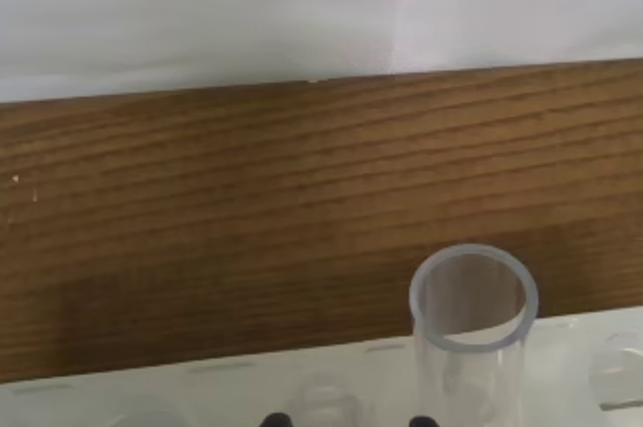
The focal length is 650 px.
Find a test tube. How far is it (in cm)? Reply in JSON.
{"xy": [480, 367], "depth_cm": 12.1}
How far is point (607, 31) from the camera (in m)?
0.276
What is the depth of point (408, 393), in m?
0.120
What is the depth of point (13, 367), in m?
0.211
